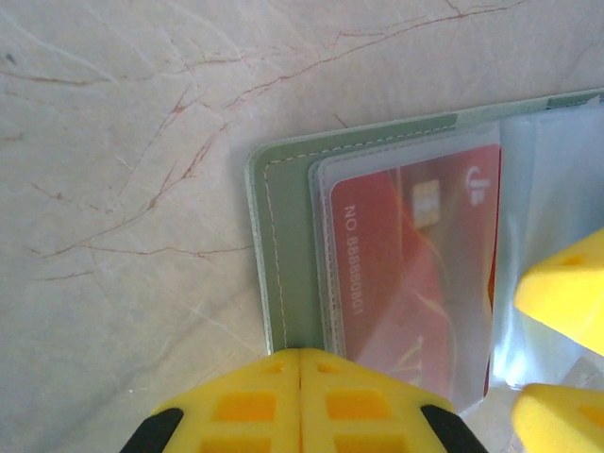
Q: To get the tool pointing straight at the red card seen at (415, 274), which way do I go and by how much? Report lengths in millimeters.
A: Move 29 millimeters to the right and 21 millimeters up to align with the red card seen at (415, 274).
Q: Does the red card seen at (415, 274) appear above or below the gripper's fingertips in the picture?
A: The red card seen at (415, 274) appears above the gripper's fingertips in the picture.
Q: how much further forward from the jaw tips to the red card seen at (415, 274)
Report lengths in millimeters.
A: 11 millimeters along the approach axis.
